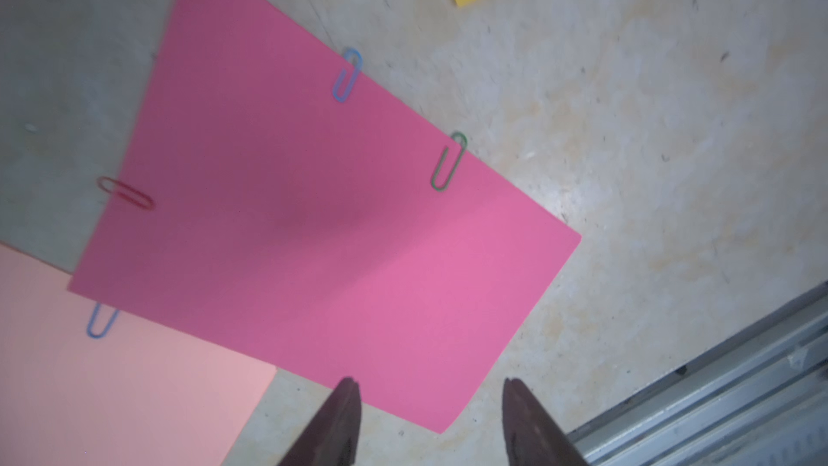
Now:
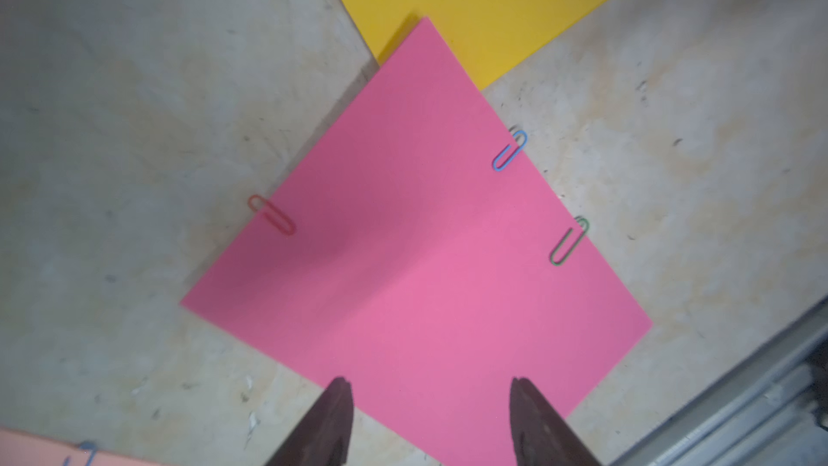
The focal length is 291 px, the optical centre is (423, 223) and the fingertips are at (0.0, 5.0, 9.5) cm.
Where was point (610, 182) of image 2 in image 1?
[647, 92]
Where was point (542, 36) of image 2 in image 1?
out of view
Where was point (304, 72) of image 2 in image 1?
out of view
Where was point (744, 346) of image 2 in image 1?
[771, 300]
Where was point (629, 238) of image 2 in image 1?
[663, 158]
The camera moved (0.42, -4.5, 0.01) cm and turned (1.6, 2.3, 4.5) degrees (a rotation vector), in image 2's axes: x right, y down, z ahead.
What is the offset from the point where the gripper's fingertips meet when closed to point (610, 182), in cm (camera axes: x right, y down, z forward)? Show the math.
Same point in image 1: (647, 92)
Lens distortion: small
Corrected for the turn = (647, 92) rotated by (-1.6, -2.3, -4.5) degrees = (616, 89)
Parallax in y = 89 − 182 = -93 px
Pixels from centre = 89 − 223 = -134 px
Depth = (focal length × move down − pixels from centre × move ahead) ÷ parallax = (291 × (-4.5) − (-134) × 0.01) ÷ (-93) = (-1309.5 − (-1.34)) ÷ (-93) = -1308.16 ÷ (-93) = 14.1 cm
Right of the camera = (x − centre x) × depth ÷ focal length = (610 − 423) × 14.1 ÷ 291 = 9.1 cm
Down from the camera = (y − centre y) × depth ÷ focal length = (182 − 223) × 14.1 ÷ 291 = -2.0 cm
Offset = (right, down, depth) − fingertips = (9.1, -2.0, 14.1) − (0.0, 5.0, 9.5) = (9.1, -7.0, 4.6) cm
If I closed now, would that point be between the fingertips? no
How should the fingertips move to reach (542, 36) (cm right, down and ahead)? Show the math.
Same point in image 1: out of view, so can't triangulate
Depth ≈ 12.5 cm
Right of the camera ≈ 5.1 cm
Down from the camera ≈ -7.6 cm
Offset = (right, down, depth) − fingertips = (5.1, -7.6, 12.5) − (0.0, 5.0, 9.5) = (5.1, -12.6, 3.0) cm
If I closed now, would that point be between the fingertips? no
